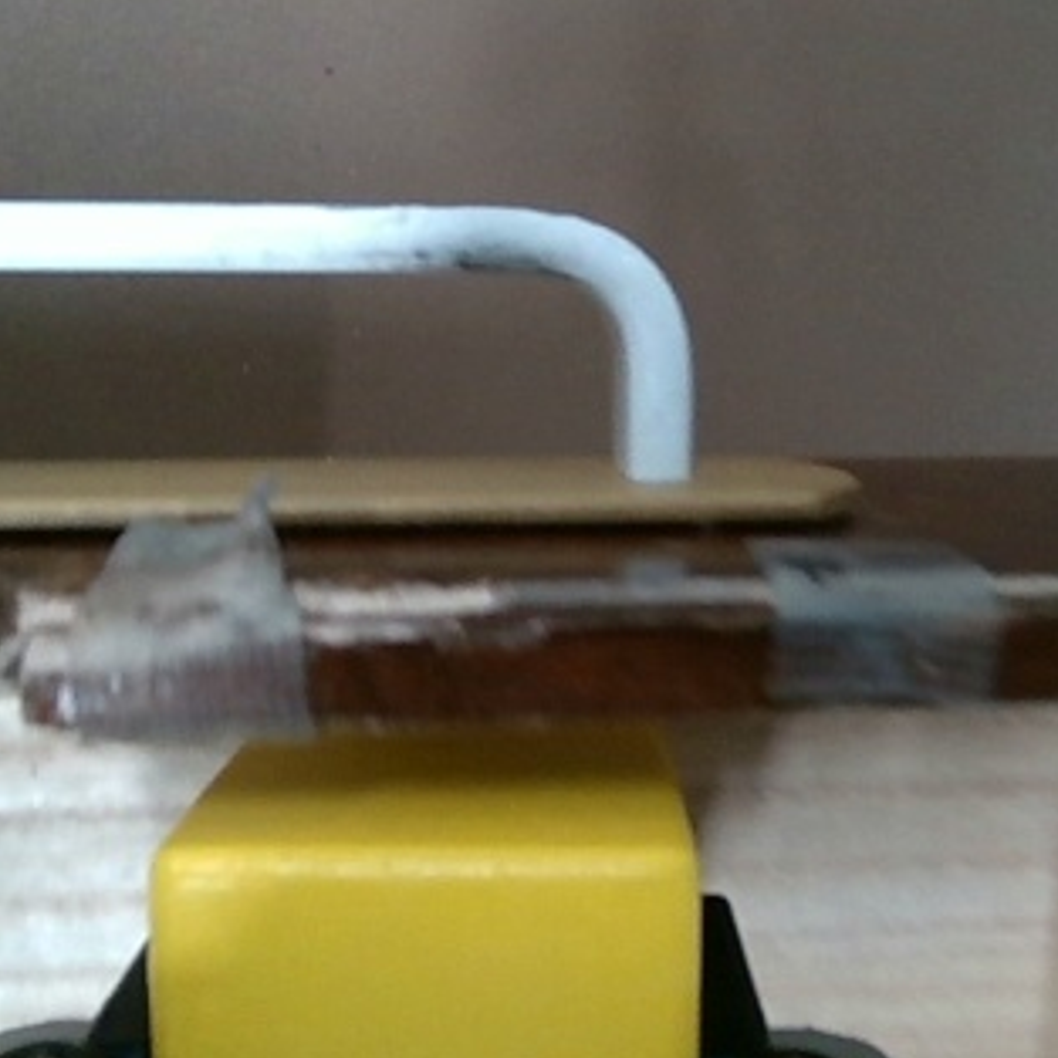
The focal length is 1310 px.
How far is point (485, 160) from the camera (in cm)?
29.0
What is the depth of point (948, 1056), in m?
0.22
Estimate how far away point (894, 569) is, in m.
0.12
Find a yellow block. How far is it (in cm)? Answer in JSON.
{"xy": [420, 965], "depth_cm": 12.4}
